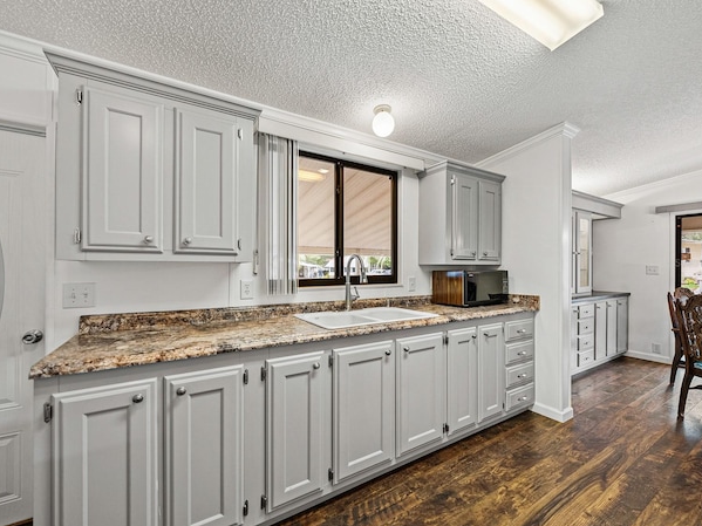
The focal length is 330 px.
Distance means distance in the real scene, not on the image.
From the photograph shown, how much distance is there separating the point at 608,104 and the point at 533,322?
1781 mm

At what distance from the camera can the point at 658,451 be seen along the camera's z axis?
7.59 feet

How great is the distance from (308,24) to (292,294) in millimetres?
1550

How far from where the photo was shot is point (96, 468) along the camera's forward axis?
120cm

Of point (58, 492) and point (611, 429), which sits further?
point (611, 429)

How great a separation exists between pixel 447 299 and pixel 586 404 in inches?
67.1

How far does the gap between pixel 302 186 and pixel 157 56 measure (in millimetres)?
1153

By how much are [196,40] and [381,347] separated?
1.84m

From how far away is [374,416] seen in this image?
73.9 inches

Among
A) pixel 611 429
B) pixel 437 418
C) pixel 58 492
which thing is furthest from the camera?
pixel 611 429

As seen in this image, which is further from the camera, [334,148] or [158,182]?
[334,148]

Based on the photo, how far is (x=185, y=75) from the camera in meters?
1.82

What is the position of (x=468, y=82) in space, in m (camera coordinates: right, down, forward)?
(0.73, -1.13, 2.09)

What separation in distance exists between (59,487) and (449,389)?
2.03m

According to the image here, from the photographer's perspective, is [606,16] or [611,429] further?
[611,429]

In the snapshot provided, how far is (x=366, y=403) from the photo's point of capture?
1.84 meters

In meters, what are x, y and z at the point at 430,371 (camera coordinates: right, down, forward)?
(0.51, 0.70, 2.13)

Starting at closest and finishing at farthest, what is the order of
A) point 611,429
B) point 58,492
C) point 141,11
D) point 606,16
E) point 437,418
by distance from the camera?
point 58,492, point 141,11, point 606,16, point 437,418, point 611,429

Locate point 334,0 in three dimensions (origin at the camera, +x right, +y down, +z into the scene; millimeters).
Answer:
(-73, -1145, 1440)

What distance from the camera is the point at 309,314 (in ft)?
7.62

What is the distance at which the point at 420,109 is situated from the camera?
2341mm

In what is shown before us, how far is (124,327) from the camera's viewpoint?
5.65 feet

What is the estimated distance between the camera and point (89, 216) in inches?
55.7
